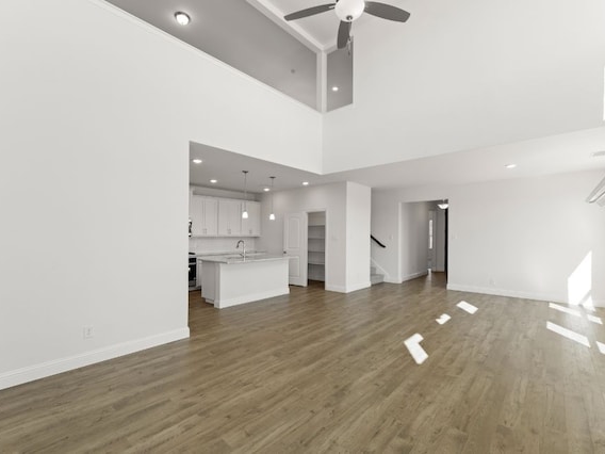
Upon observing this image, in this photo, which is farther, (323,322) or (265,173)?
(265,173)

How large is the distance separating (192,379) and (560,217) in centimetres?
725

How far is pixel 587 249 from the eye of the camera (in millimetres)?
5892

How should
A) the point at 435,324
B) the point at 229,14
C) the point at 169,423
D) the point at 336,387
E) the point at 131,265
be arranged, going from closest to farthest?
the point at 169,423, the point at 336,387, the point at 131,265, the point at 435,324, the point at 229,14

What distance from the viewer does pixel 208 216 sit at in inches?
314

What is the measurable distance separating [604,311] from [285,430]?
643 cm

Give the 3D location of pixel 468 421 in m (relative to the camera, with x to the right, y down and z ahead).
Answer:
(1.22, 1.43, 2.23)

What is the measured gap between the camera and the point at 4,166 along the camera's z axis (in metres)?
2.71

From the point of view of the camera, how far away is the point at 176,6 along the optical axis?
17.7 feet

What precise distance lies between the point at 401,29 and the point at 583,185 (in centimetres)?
463

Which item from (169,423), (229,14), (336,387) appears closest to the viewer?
(169,423)

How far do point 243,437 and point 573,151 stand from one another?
227 inches

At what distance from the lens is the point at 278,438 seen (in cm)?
202

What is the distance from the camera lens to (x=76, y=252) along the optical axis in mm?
3100

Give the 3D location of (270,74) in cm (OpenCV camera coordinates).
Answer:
(-77, -357, 703)

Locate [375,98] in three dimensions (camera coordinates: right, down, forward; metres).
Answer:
(1.33, -2.35, 5.52)

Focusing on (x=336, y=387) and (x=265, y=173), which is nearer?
(x=336, y=387)

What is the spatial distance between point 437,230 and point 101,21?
446 inches

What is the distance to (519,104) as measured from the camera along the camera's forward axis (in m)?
4.11

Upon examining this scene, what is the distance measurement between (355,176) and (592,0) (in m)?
4.09

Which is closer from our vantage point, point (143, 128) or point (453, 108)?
point (143, 128)

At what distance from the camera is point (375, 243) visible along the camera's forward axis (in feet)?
29.5

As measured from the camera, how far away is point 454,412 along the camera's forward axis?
2336 mm
